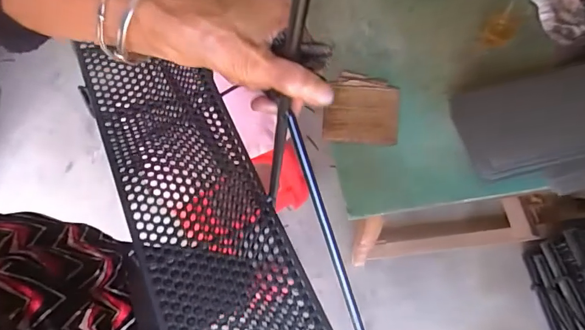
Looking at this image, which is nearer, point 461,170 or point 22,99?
point 461,170

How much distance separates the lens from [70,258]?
1.347ft

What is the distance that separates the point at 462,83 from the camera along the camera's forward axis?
772 mm

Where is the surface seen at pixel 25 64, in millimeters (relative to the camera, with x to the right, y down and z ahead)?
(-1083, -406, 1691)

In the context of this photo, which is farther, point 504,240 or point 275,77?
point 504,240

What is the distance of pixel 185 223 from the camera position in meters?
0.439

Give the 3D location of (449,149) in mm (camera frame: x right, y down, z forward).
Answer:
(278, -28, 739)

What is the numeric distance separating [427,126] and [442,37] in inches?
8.12

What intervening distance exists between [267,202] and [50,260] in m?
0.214

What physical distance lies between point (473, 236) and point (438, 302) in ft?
0.720

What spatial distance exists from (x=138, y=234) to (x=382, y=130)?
0.480 metres

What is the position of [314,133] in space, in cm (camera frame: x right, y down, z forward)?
(4.1, -5.8, 76.7)

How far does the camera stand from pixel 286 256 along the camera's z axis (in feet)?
1.405

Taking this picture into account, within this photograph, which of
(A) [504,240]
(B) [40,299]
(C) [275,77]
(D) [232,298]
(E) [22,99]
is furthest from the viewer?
(E) [22,99]

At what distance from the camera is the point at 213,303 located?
0.390 meters

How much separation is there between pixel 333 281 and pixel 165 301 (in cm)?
84.5

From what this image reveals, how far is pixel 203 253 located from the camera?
42.1cm

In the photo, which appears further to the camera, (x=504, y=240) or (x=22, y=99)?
(x=22, y=99)

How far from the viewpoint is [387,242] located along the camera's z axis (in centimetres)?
120.0

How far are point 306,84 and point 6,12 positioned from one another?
0.219 meters

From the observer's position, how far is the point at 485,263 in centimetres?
122.3

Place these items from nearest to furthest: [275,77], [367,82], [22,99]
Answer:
[275,77], [367,82], [22,99]

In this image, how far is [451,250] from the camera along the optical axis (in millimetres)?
1218
